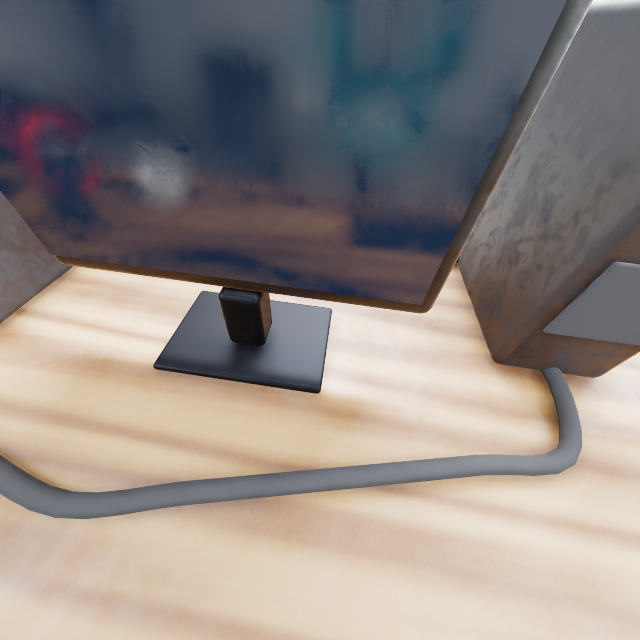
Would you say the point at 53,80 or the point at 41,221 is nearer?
the point at 53,80

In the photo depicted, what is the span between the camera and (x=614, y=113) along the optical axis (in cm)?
29.9

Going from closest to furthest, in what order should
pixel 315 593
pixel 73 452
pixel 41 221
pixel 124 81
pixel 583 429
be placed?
pixel 124 81, pixel 315 593, pixel 41 221, pixel 73 452, pixel 583 429

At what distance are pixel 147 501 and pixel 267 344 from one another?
24.1cm

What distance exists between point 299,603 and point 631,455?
0.474 meters

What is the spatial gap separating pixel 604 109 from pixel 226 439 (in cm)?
60.6

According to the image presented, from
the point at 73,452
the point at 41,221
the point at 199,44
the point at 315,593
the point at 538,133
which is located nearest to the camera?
the point at 199,44

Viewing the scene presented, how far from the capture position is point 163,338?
1.494 ft

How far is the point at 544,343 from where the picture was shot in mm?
402

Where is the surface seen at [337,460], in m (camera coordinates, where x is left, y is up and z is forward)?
(-0.022, -0.180, 0.344)

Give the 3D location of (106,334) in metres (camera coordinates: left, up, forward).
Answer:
(0.360, -0.024, 0.453)

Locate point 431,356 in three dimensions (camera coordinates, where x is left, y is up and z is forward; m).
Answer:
(-0.193, -0.063, 0.466)

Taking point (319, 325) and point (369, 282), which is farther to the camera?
point (319, 325)

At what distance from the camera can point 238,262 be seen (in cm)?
31.3

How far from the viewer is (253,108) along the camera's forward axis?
0.204 meters

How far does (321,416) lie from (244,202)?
0.947 ft

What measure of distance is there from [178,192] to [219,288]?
0.301m

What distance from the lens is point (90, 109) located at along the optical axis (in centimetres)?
21.9

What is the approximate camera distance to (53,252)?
34.0 cm

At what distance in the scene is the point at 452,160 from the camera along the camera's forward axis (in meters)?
0.212

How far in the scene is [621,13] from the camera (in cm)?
30.8

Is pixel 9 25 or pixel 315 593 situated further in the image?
pixel 315 593

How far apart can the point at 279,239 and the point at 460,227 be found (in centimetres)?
18.1
